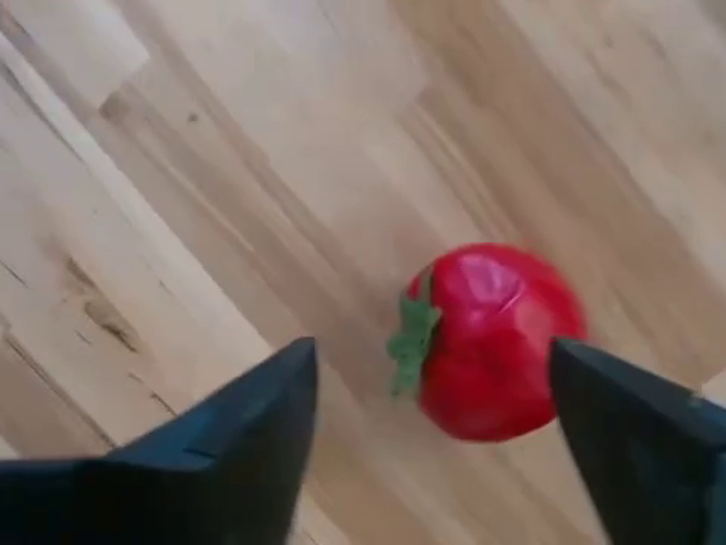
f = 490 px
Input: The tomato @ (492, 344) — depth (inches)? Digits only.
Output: 5.7
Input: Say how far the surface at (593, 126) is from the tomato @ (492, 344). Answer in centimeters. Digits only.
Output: 10.7
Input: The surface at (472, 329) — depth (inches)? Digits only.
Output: 5.8
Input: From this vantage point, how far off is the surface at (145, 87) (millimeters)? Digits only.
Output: 216
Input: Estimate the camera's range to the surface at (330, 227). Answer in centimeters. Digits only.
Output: 21.1
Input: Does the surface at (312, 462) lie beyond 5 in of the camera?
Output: Yes
